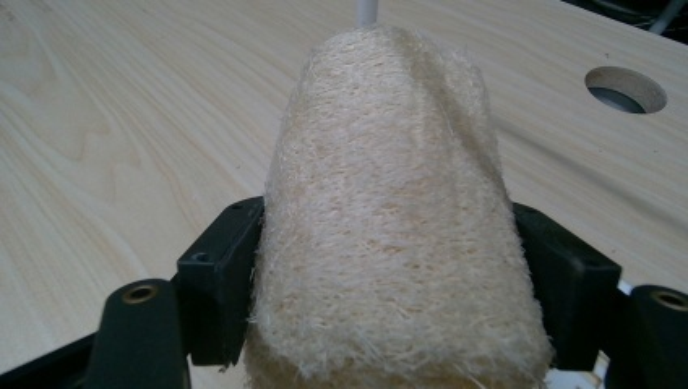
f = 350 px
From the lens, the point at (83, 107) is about 22.8 cm away.
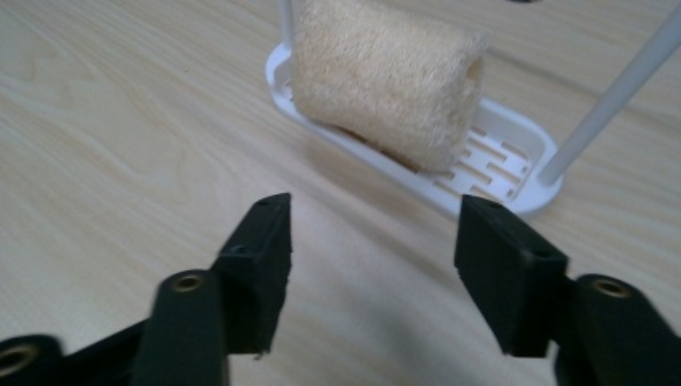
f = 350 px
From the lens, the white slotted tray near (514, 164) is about 17.7 cm away.
